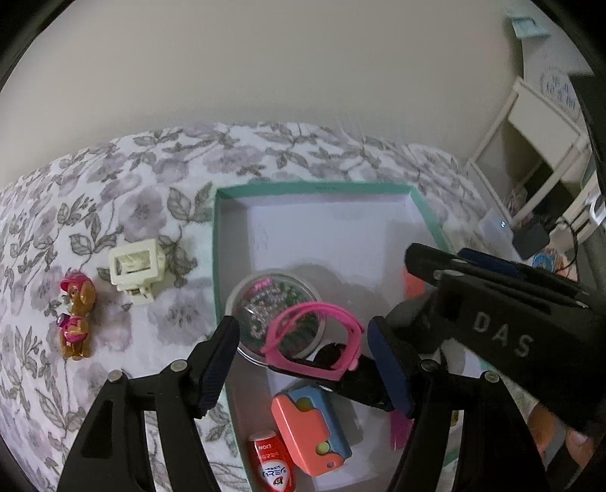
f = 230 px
front-most of point [283, 204], point [192, 284] - point [192, 284]
estimated 3D distance, point [278, 256] to point [130, 283] - 13.5 centimetres
point [244, 103] distance from lens - 31.3 centimetres
